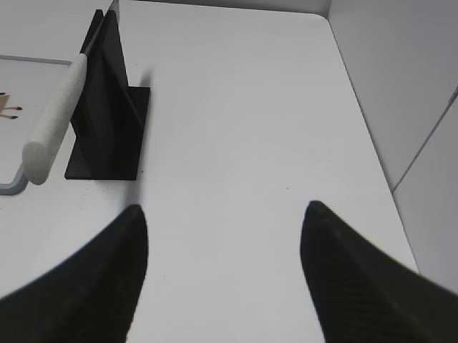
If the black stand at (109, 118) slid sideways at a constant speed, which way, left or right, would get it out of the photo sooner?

Left

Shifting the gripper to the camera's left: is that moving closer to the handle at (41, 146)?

Yes

